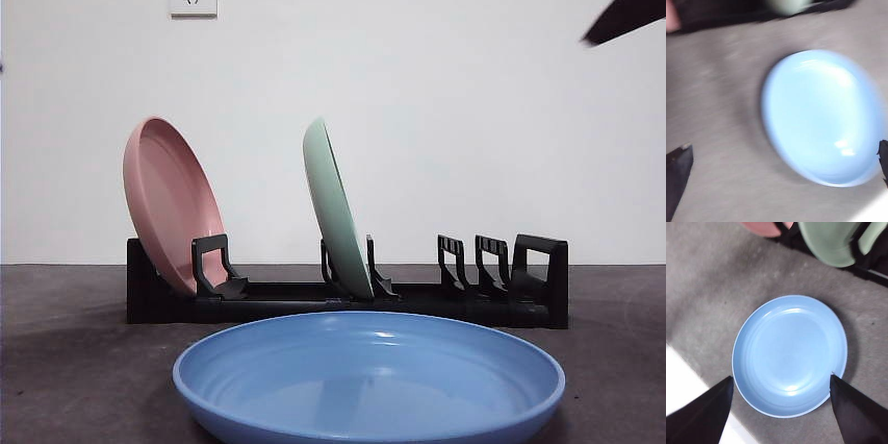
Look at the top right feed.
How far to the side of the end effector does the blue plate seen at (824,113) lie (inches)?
Right by 2.3 inches.

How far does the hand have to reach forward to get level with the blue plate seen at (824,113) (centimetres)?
Approx. 24.6 centimetres.

